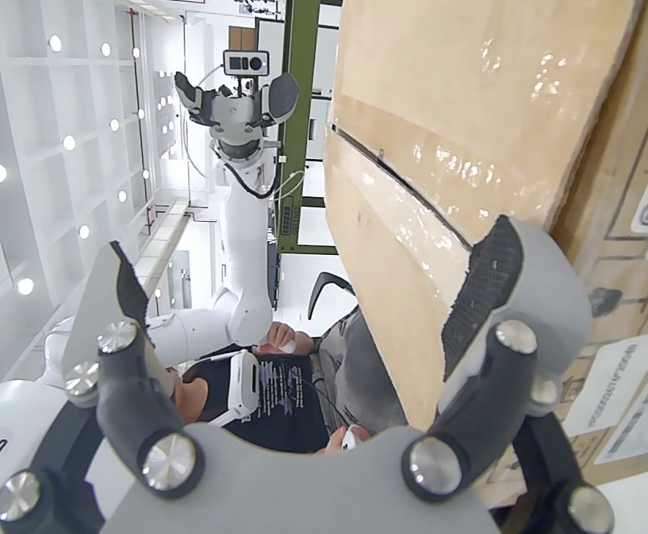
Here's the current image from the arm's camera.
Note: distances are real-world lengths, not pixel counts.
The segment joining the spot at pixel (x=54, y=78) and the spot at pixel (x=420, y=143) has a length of two hundred thirty-nine inches.
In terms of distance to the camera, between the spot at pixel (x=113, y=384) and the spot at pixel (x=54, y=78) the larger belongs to the spot at pixel (x=54, y=78).
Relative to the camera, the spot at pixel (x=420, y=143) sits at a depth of six inches.
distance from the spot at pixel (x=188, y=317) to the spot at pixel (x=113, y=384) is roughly twenty inches
